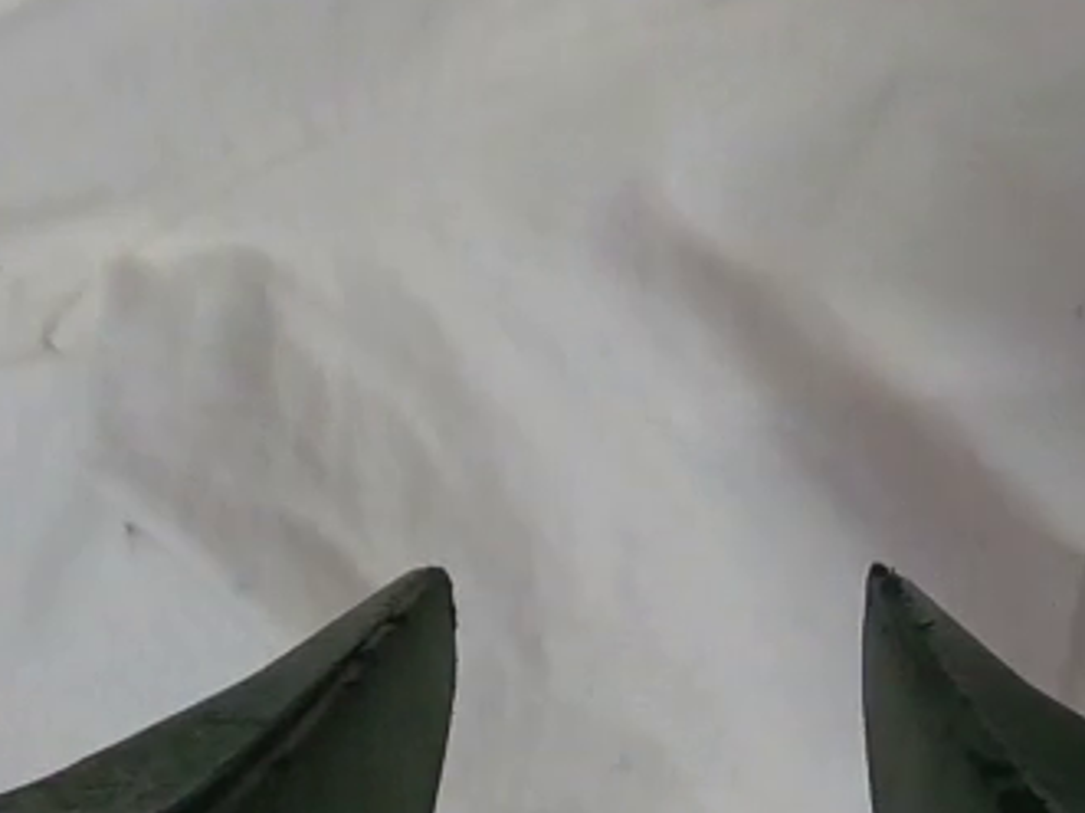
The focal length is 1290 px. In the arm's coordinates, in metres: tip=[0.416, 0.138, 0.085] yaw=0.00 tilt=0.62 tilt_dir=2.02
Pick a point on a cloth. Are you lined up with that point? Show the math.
Cloth: at (653, 152)
Spot straight below the gripper: (799, 425)
Error right in the image ≈ -0.024 m
Error up in the image ≈ 0.044 m
Image right, in the arm's axes = (cos(yaw), sin(yaw)) = (cos(0.00), sin(0.00)) = (1.000, 0.000)
Image up, in the arm's axes = (-sin(yaw), cos(yaw)) = (0.000, 1.000)
Move = error right · image right + error up · image up = -0.024 · (1.000, 0.000) + 0.044 · (0.000, 1.000) = (-0.024, 0.044) m
Target = tip + move = (0.416, 0.138) + (-0.024, 0.044) = (0.392, 0.182) m
Length of the move = √((-0.024)² + 0.044²) = 0.050 m
Lined up (within 0.02 m)? 0.050 ≥ 0.02, so no
